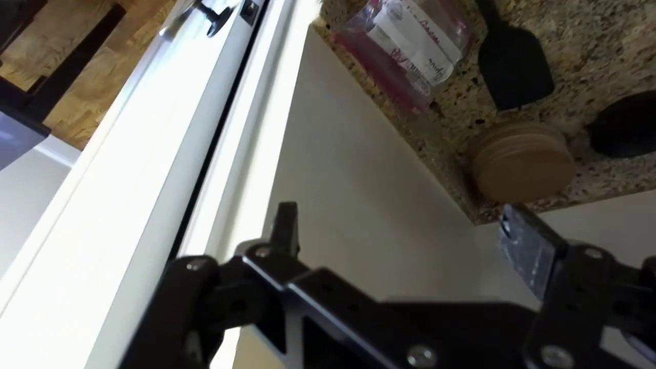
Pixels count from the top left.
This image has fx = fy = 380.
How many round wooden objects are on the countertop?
Just one
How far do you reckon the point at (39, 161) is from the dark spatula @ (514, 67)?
3298 mm
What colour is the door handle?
Black
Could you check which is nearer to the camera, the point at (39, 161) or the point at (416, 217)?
The point at (416, 217)
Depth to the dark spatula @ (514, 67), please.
629 mm
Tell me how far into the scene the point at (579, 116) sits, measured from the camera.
716 mm
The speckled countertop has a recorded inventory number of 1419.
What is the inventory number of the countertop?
The countertop's inventory number is 1419.
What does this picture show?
A tilted view past a dark gripper shows a speckled countertop with a spatula, a round wooden object, a plastic bag and another dark item, next to a white door frame and a wood floor.
